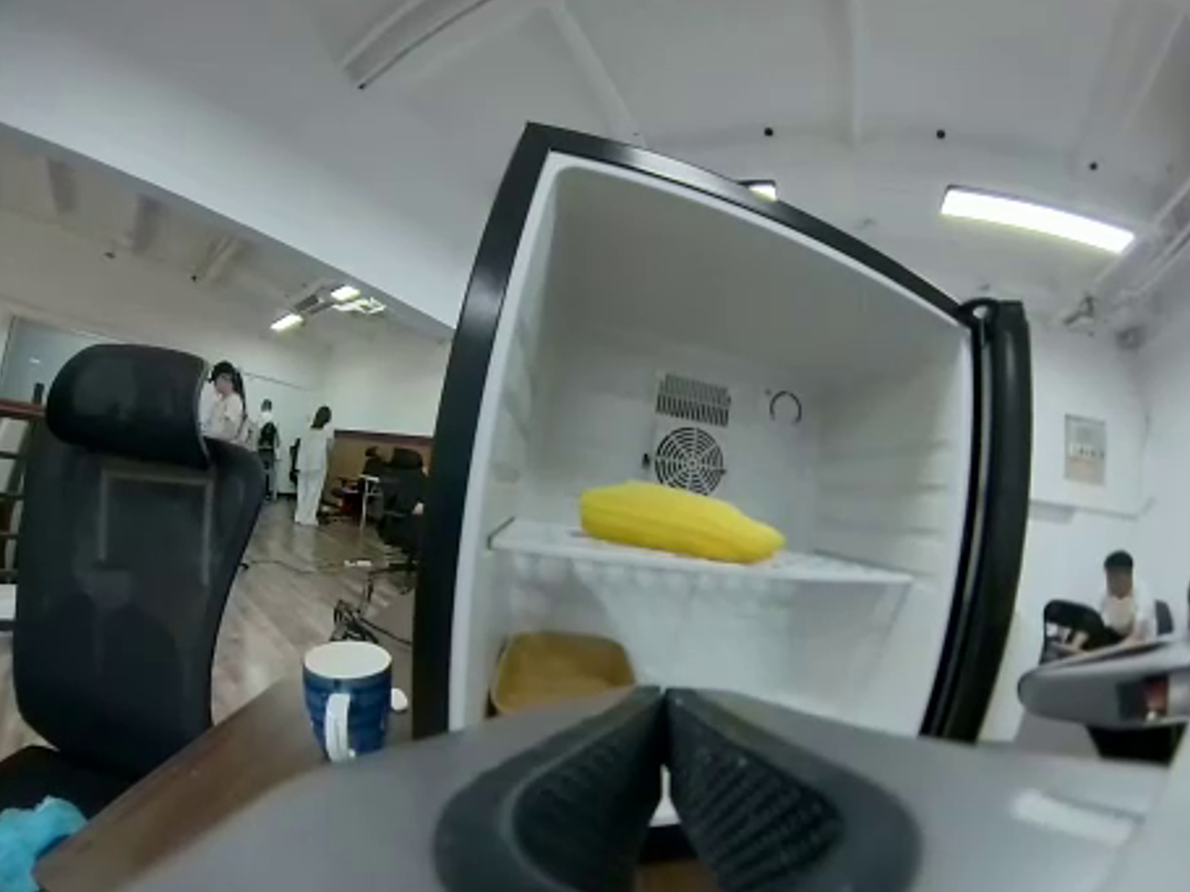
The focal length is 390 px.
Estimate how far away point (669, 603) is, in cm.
44.9
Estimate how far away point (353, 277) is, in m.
2.070
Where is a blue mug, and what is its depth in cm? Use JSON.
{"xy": [348, 700], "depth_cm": 24.5}
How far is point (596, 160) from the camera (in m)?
0.204
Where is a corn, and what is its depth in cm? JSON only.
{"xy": [679, 520], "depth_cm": 29.2}
